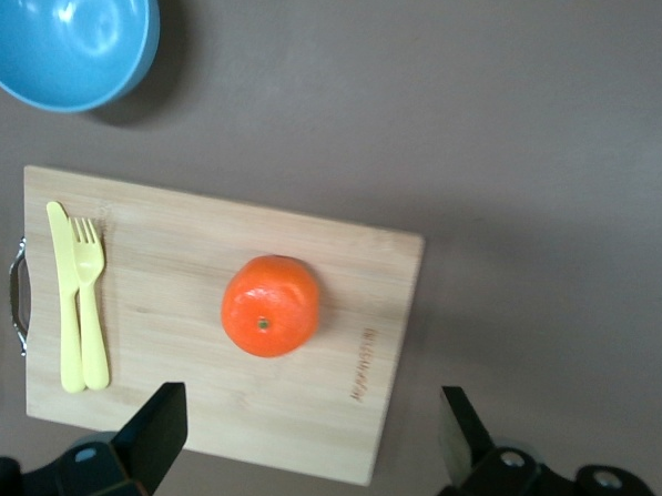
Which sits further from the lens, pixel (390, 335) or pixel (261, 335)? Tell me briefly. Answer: Pixel (390, 335).
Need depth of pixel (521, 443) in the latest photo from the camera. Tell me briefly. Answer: 38.5 centimeters from the camera.
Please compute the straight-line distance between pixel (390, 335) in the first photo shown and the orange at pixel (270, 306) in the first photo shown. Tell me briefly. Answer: Approximately 11.3 centimeters.
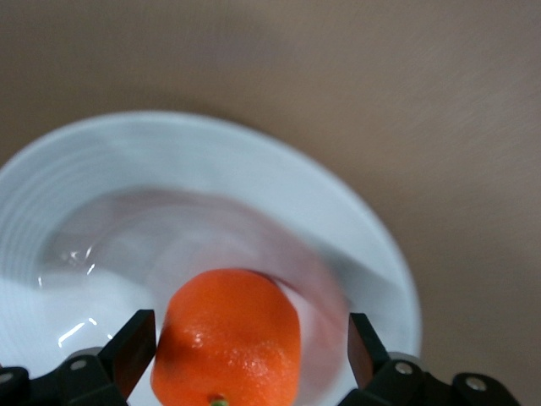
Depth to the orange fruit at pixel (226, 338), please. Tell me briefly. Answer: Approximately 13.1 centimeters.
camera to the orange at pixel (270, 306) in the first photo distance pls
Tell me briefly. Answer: The depth is 30.4 centimeters.
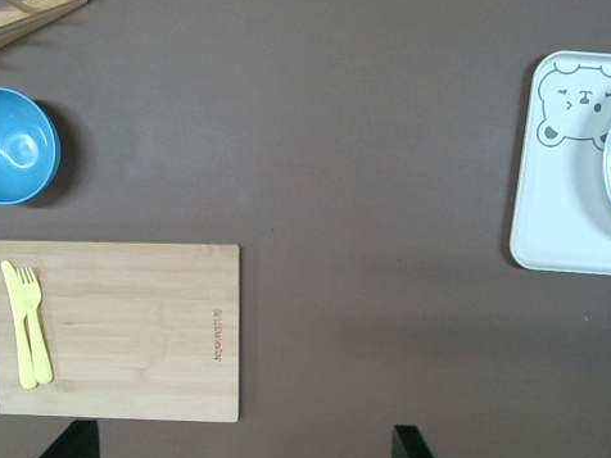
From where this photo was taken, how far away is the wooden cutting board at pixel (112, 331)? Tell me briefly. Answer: About 62.8 centimeters.
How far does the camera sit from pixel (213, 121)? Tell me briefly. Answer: Approximately 62.6 centimeters.
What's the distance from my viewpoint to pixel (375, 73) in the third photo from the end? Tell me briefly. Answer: Around 32.5 centimeters.
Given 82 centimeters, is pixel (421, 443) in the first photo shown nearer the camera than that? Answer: yep
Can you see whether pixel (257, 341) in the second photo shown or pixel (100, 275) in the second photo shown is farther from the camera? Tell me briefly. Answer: Probably pixel (100, 275) in the second photo shown.
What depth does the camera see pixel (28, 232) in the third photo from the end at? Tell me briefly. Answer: The camera is 36.8 centimeters from pixel (28, 232) in the third photo from the end.
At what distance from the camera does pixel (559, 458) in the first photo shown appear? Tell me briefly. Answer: Looks like 38.6 centimeters.
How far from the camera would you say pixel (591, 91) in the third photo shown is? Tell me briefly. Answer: The camera is 63.7 centimeters from pixel (591, 91) in the third photo shown.
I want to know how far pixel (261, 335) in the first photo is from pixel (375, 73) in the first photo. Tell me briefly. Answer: About 21.3 centimeters apart.
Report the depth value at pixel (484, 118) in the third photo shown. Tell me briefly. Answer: 63.8 centimeters from the camera.
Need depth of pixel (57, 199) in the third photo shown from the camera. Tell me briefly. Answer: That's 62.5 centimeters.
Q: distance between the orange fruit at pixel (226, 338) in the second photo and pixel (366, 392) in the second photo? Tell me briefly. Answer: About 6.2 centimeters, straight-line.
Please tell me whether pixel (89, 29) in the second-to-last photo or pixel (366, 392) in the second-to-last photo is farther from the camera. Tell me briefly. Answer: The more distant is pixel (89, 29) in the second-to-last photo.
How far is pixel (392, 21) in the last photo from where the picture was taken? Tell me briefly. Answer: I'd say 62.5 centimeters.
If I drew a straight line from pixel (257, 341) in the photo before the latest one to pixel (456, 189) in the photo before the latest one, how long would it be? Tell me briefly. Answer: About 10.9 centimeters apart.
